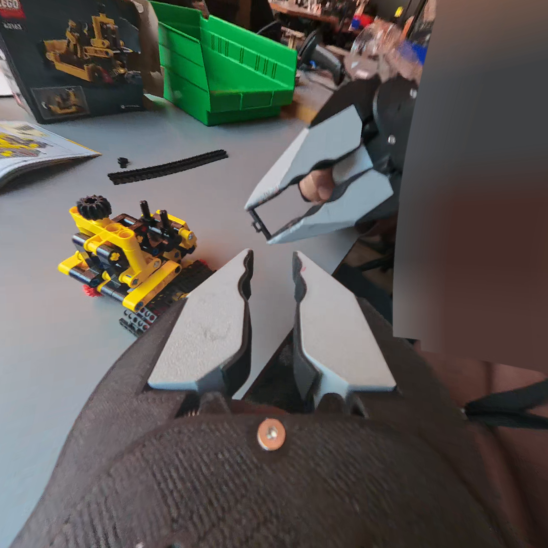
Prompt: Measured from the camera, is the surface at (407, 65) farther than the surface at (381, 8)?
Response: Nope.

Prompt: Measured from the camera, is the surface at (337, 7) farther than the surface at (221, 213)?
Response: Yep.

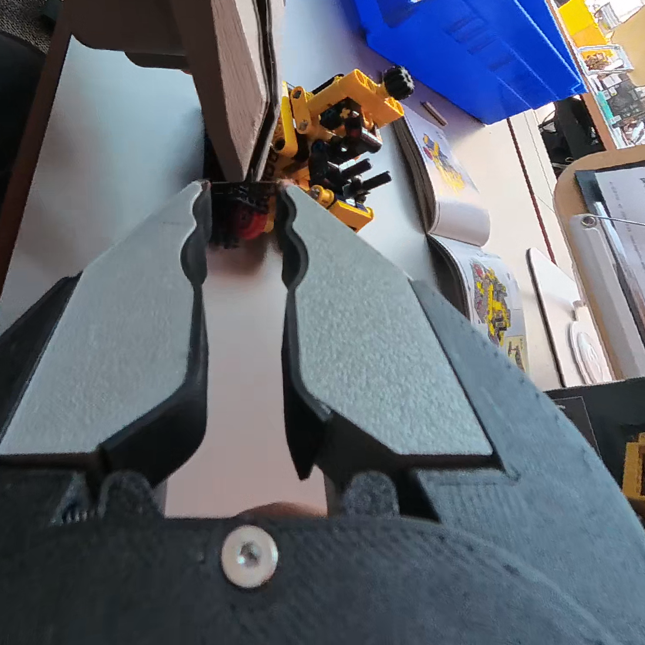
Prompt: Measured from the camera, is the surface at (598, 309) farther than the surface at (68, 500)?
Response: Yep.

Prompt: Measured from the camera, is the surface at (370, 296) farther than the surface at (509, 125)?
Response: Nope.

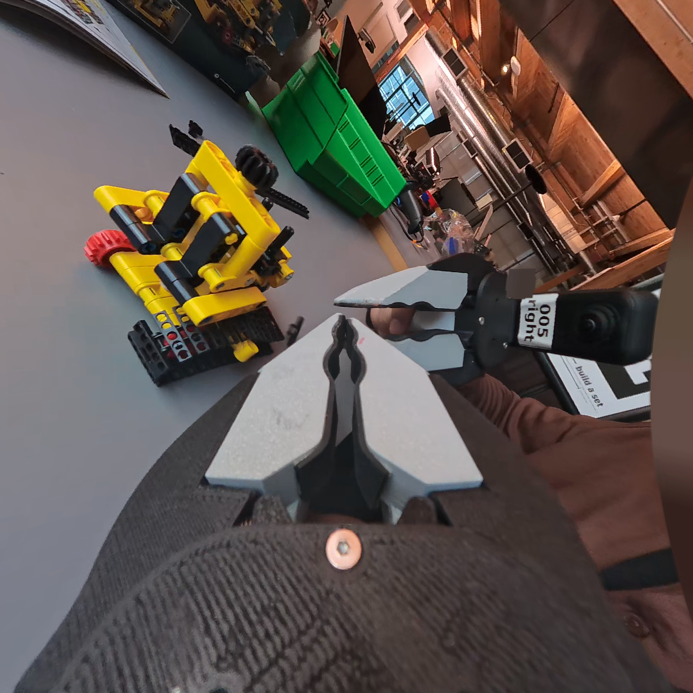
Prompt: Measured from the camera, is the surface at (683, 33) farther than the surface at (396, 242)?
Response: Yep.

Prompt: Measured from the camera, is the surface at (529, 586) farther than the surface at (135, 0)?
Response: Nope.

